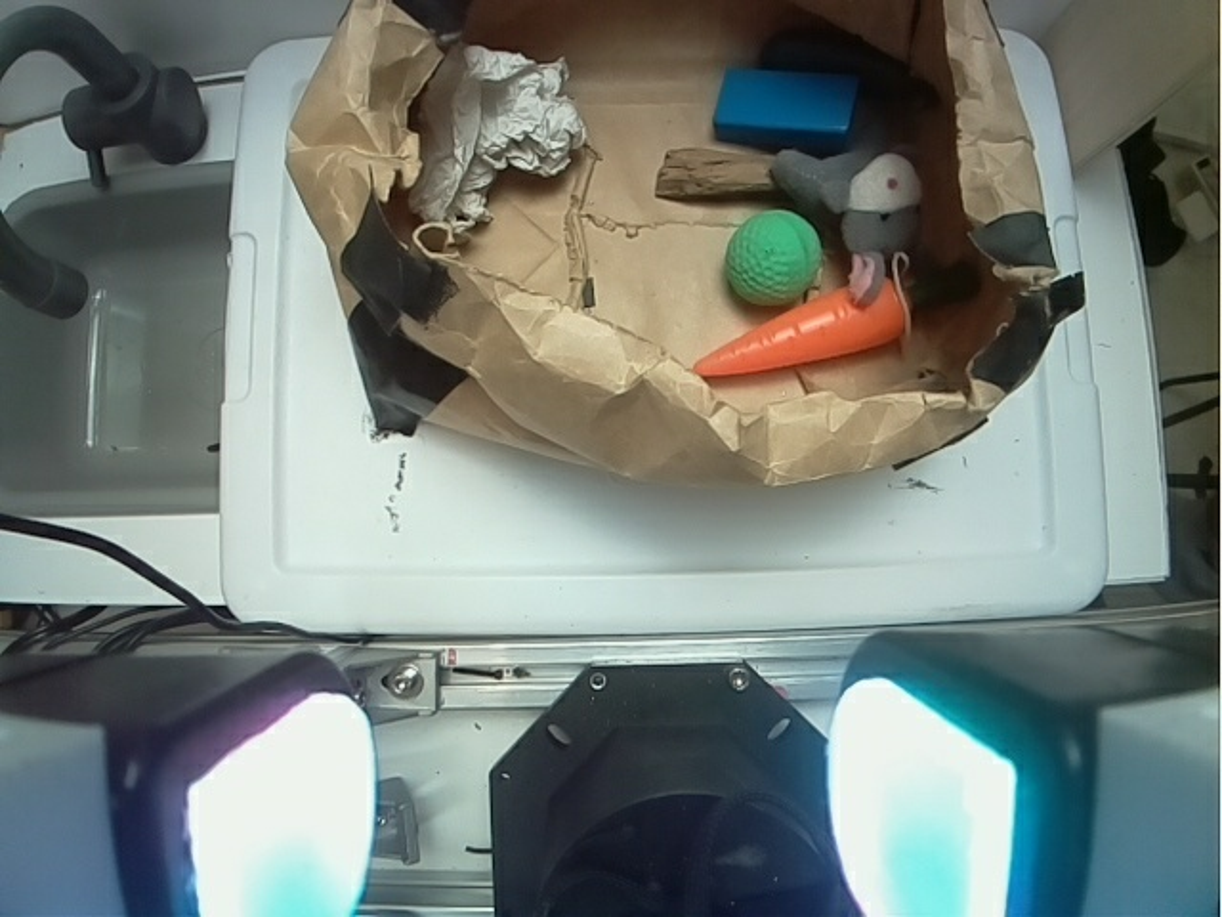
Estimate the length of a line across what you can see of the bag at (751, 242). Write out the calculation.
True size ≈ 24.0 cm
Endpoints: (325, 242), (1047, 242)
Size in pixels = 1047 - 325 = 722 px
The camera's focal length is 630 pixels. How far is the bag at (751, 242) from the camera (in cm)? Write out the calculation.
Distance = focal length * true size / size in pixels = 630 * 24.0 / 722 = 20.9 cm
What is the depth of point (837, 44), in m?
0.275
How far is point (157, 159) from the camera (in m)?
0.323
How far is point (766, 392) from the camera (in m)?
0.281
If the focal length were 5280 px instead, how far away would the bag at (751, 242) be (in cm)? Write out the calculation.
Distance = focal length * true size / size in pixels = 5280 * 24.0 / 722 = 175.5 cm
